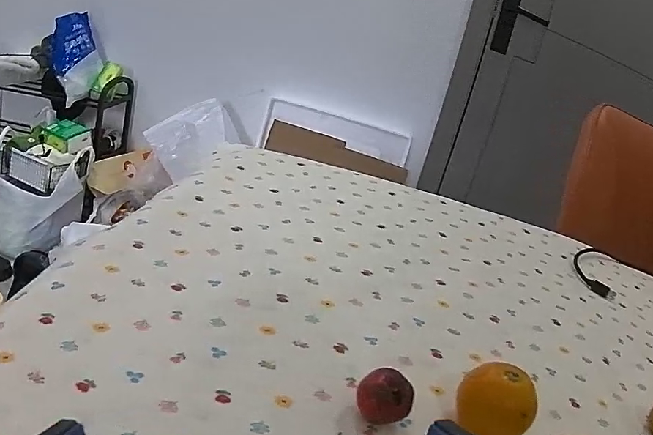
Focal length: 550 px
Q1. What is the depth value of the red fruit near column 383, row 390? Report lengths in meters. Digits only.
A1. 0.220

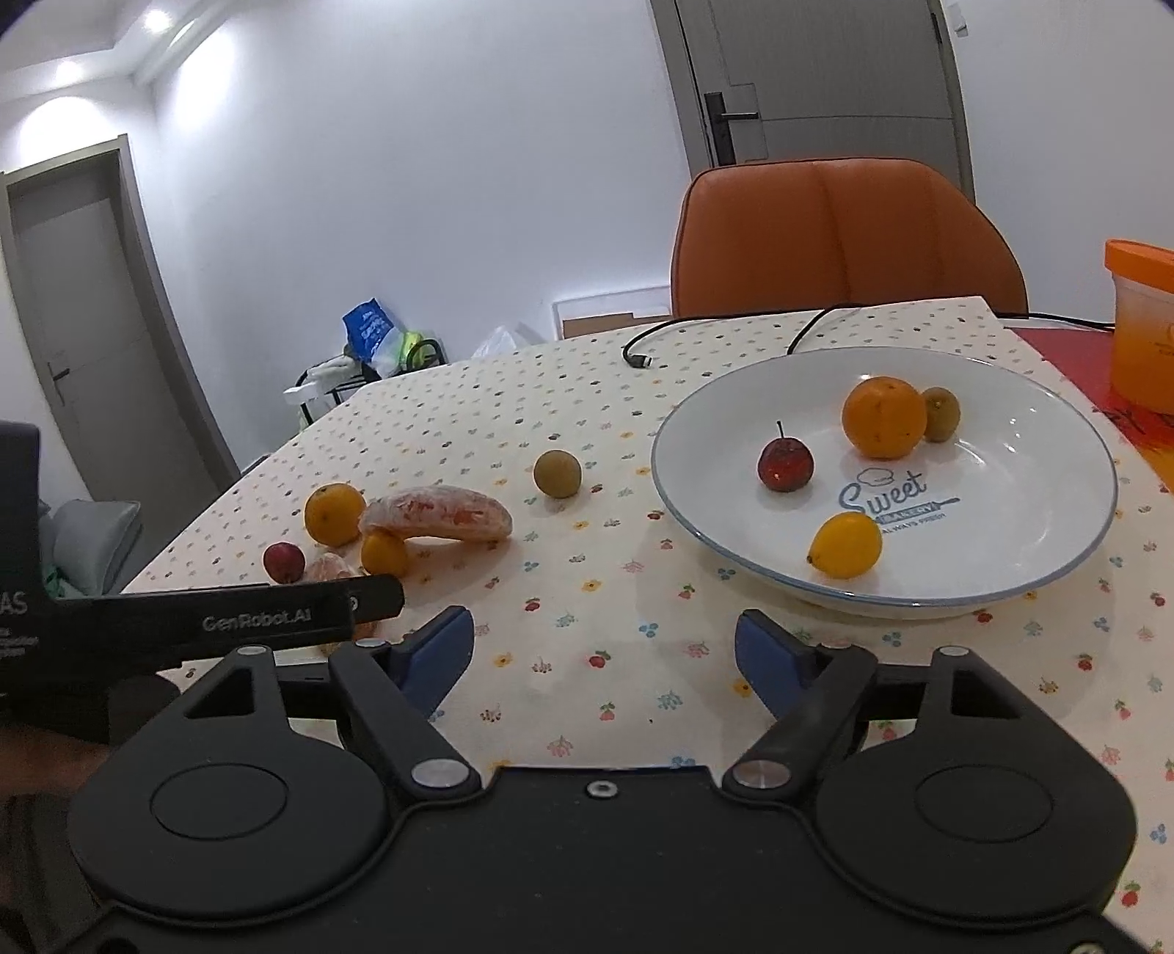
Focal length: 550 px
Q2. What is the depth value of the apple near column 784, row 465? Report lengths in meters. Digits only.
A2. 0.236

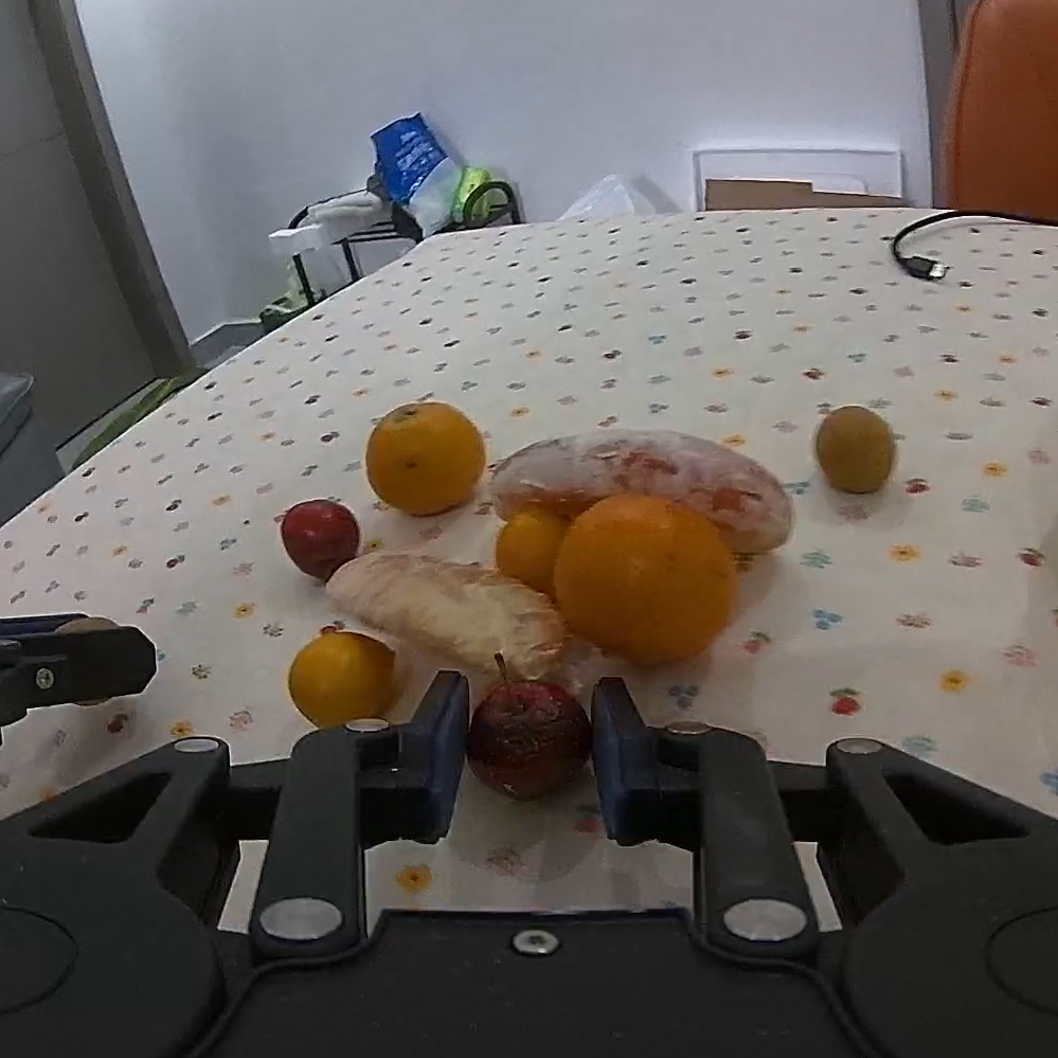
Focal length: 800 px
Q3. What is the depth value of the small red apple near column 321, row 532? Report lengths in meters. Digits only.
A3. 0.238

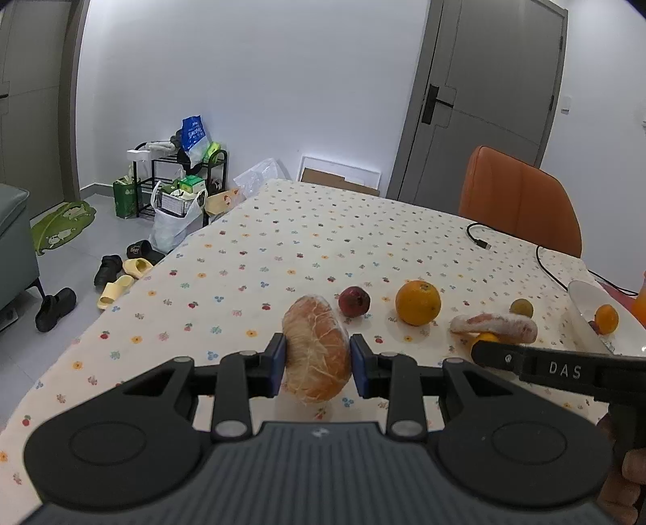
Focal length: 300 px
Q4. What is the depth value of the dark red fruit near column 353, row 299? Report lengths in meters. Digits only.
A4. 0.228

